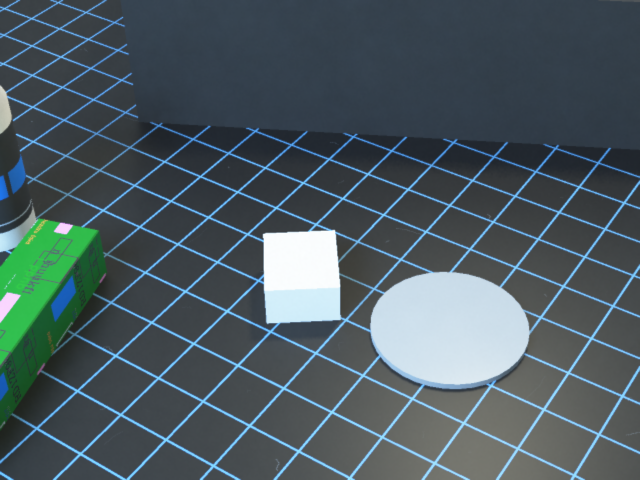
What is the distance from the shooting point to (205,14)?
0.797 m

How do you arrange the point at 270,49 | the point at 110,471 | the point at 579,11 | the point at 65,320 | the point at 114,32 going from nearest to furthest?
the point at 110,471
the point at 65,320
the point at 579,11
the point at 270,49
the point at 114,32

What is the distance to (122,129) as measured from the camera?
85.9 centimetres

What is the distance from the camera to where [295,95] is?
832 millimetres

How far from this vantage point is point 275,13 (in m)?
0.790

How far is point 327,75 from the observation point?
0.818m

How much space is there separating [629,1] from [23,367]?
0.454 meters

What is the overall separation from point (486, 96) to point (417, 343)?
0.223 meters

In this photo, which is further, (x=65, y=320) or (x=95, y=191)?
(x=95, y=191)

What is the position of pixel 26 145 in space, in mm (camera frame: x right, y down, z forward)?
(-220, -71, 845)

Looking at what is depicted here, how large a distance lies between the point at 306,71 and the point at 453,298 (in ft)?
0.708

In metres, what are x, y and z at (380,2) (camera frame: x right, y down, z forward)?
(0.042, -0.163, 0.774)

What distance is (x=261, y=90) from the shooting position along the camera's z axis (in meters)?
0.833

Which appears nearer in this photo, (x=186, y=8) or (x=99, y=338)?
(x=99, y=338)

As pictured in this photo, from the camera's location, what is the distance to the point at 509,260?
0.737 m

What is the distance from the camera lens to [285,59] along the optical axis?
0.813 metres

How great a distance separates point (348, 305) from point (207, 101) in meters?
0.224

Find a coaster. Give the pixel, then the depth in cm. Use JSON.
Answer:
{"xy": [449, 330], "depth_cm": 68.4}
